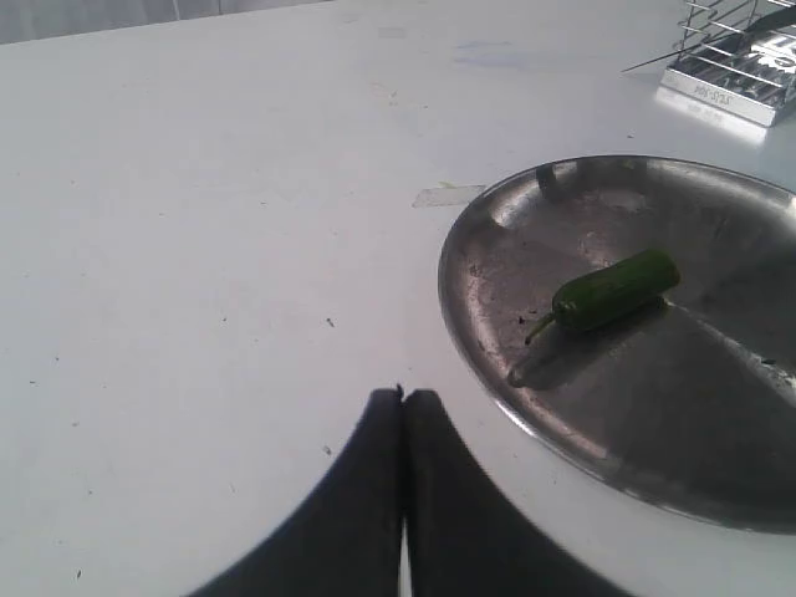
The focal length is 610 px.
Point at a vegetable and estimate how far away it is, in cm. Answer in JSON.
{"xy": [610, 290], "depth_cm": 29.8}
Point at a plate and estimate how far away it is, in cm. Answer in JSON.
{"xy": [622, 412], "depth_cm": 26.5}
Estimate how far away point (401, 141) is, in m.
0.447
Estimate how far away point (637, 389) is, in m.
0.274
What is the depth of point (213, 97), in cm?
50.4
